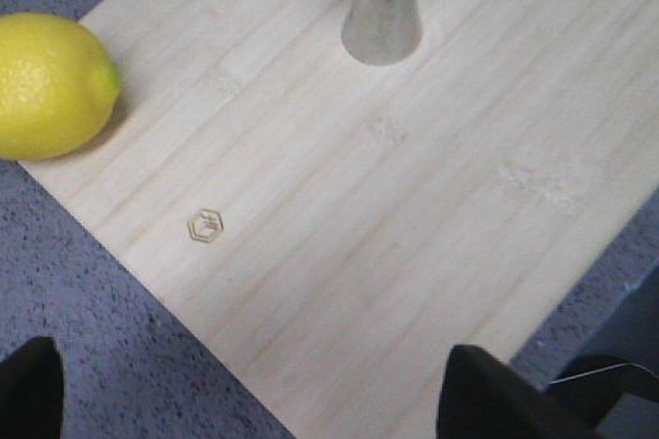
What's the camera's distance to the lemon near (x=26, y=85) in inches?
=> 10.4 inches
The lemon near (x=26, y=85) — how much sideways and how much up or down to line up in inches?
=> Left 3.6 inches, then up 1.0 inches
